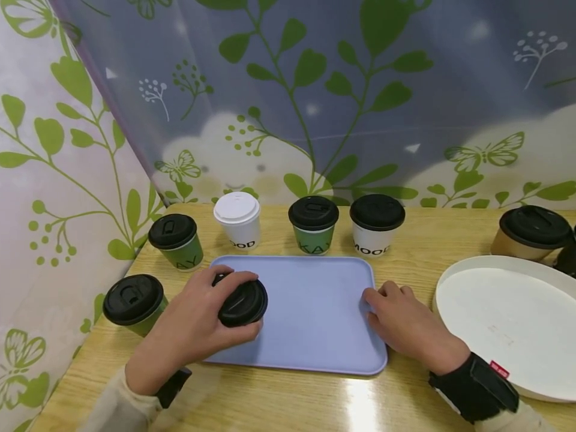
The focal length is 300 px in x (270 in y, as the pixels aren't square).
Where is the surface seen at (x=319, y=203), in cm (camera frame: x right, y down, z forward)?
(5.3, -2.4, 52.7)

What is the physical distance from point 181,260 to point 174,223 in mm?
84

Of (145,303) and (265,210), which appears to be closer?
(145,303)

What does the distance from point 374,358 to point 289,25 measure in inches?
21.61

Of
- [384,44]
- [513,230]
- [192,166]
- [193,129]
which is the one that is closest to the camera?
[384,44]

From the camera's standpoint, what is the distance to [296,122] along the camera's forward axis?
0.555 metres

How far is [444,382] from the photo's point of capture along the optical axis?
346 millimetres

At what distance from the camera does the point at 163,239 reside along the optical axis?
0.518 metres

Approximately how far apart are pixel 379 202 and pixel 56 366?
587mm

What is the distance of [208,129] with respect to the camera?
1.971 feet

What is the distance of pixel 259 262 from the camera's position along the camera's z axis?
59.8 centimetres

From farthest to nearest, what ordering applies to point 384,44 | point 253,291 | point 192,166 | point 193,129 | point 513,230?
point 192,166, point 193,129, point 513,230, point 384,44, point 253,291

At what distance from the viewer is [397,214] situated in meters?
0.522

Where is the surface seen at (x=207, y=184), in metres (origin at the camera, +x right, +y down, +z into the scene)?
(-0.191, -0.084, 0.705)

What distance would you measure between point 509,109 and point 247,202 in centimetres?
46.0

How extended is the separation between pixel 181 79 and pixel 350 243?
47.0 cm

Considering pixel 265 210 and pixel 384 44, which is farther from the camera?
pixel 265 210

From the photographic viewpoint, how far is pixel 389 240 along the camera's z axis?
1.865 feet

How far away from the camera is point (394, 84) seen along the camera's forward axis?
1.622 feet

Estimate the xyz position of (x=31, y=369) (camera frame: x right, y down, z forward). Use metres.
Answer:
(-0.353, 0.236, 0.385)

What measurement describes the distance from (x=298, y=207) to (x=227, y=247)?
7.85 inches

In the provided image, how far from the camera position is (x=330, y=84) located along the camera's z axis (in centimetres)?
50.3
